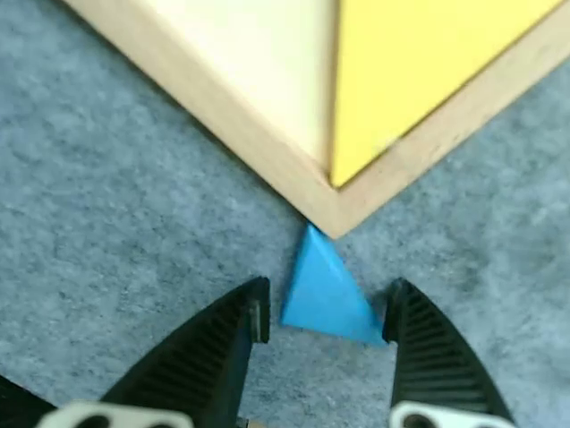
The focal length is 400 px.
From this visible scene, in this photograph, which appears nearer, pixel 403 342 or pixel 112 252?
pixel 403 342

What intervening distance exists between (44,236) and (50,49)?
5.2 cm

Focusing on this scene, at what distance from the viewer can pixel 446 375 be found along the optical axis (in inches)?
3.28

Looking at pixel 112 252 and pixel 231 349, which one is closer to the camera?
pixel 231 349

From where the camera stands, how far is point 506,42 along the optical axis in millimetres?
77

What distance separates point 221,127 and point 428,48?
0.045 meters

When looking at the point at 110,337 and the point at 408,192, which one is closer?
the point at 408,192

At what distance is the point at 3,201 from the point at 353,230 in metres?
0.095

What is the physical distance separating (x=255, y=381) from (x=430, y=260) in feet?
0.244

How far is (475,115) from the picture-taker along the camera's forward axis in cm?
8.4

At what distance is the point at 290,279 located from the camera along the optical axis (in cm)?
11.7

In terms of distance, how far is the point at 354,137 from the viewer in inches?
3.45

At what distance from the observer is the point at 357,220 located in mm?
98

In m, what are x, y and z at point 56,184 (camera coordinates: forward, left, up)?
(0.107, 0.059, 0.008)

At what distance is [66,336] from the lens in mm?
134

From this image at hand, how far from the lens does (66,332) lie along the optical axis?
13.3 centimetres

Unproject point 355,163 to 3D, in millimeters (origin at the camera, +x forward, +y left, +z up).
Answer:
(90, -16, 11)
